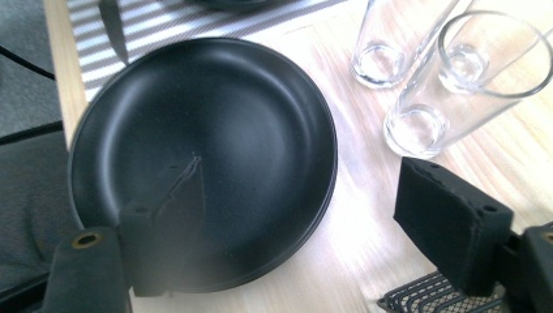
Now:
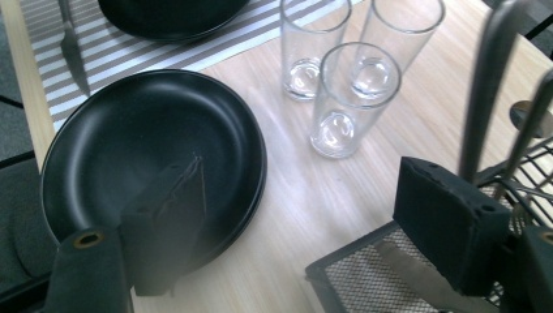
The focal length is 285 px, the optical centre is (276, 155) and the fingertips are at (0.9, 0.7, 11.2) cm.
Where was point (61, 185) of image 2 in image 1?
[93, 164]
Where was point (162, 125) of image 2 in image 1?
[211, 103]
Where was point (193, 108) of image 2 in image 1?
[250, 86]
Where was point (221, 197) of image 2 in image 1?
[278, 193]
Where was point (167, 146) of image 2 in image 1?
[216, 128]
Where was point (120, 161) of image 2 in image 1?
[161, 140]
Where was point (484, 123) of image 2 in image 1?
out of view
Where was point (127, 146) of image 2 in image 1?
[169, 124]
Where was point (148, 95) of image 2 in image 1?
[196, 67]
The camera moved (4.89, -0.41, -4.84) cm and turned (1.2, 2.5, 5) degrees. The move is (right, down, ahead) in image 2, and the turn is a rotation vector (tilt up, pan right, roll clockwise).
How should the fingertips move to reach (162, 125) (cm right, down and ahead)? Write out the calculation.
Match in image 1: (211, 103)
Lens distortion: small
Without the rotation = (211, 103) rotated by (-1.2, -2.5, -5) degrees = (194, 115)
Disparity in x = 194 - 162 = 32 px
Pixels from centre = 194 - 276 = -82 px
Depth = (focal length * move right - pixels from centre * move ahead) / disparity = (285 * 4.89 - (-82) * (-4.84)) / 32 = (1393.65 - 396.88) / 32 = 996.77 / 32 = 31.1 cm
Right of the camera = (x - centre x) * depth / focal length = (162 - 276) * 31.1 / 285 = -12.4 cm
Down from the camera = (y - centre y) * depth / focal length = (125 - 155) * 31.1 / 285 = -3.3 cm
Offset = (right, down, depth) - fingertips = (-12.4, -3.3, 31.1) - (0.9, 0.7, 11.2) = (-13.3, -4.0, 19.9) cm
Between the fingers? no
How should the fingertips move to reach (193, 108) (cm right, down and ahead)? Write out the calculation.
Match in image 1: (250, 86)
Lens distortion: small
Without the rotation = (250, 86) rotated by (-1.2, -2.5, -5) degrees = (232, 95)
Disparity in x = 232 - 193 = 39 px
Pixels from centre = 232 - 276 = -44 px
Depth = (focal length * move right - pixels from centre * move ahead) / disparity = (285 * 4.89 - (-44) * (-4.84)) / 39 = (1393.65 - 212.96) / 39 = 1180.69 / 39 = 30.3 cm
Right of the camera = (x - centre x) * depth / focal length = (193 - 276) * 30.3 / 285 = -8.8 cm
Down from the camera = (y - centre y) * depth / focal length = (108 - 155) * 30.3 / 285 = -5.0 cm
Offset = (right, down, depth) - fingertips = (-8.8, -5.0, 30.3) - (0.9, 0.7, 11.2) = (-9.7, -5.7, 19.1) cm
Between the fingers? no
